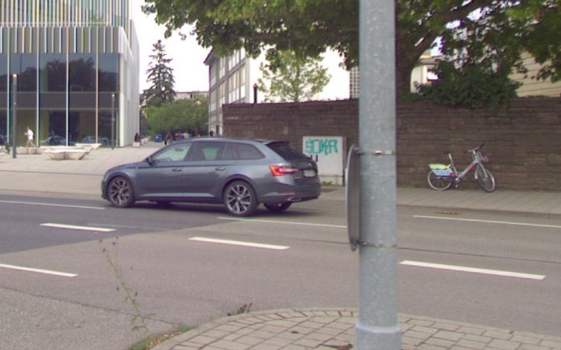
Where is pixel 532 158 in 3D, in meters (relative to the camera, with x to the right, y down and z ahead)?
(6.06, -0.46, 19.22)

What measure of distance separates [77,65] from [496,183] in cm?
4506

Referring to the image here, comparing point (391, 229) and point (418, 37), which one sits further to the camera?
point (418, 37)

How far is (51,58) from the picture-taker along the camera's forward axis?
56.8 metres

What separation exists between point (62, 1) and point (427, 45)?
56.7m

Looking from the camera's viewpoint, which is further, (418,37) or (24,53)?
(24,53)

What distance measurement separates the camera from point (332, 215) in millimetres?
14408

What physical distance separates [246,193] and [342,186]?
1.78 metres

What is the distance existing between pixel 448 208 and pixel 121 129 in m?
45.9

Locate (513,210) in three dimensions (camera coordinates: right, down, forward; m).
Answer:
(4.59, 0.65, 15.74)

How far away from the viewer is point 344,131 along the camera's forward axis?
20884mm

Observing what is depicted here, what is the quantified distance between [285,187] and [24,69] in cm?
4896

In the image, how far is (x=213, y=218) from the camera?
13.6 metres

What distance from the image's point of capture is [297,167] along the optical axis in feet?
42.6

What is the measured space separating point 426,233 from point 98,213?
20.7ft

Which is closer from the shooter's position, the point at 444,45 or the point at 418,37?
the point at 418,37

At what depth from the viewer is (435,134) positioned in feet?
65.6

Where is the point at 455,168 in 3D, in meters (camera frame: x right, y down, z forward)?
(4.29, -0.21, 19.30)

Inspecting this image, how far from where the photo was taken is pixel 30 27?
219 ft

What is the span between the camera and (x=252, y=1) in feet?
51.7

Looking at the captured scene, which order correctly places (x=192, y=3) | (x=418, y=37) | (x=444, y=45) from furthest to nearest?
1. (x=444, y=45)
2. (x=418, y=37)
3. (x=192, y=3)

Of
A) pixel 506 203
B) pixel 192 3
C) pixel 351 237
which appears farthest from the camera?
pixel 192 3

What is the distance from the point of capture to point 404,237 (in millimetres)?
10799
